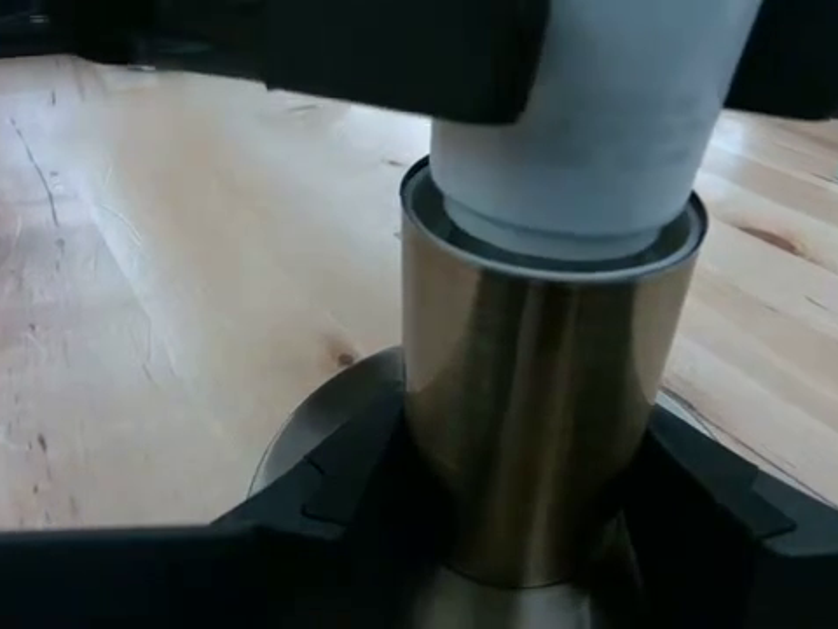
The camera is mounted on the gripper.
Q: What is the distance that the fingertips are from the brass socket at (542,350)?
1) 8.0 cm 2) 4.8 cm 3) 13.3 cm 4) 22.2 cm
A: 2)
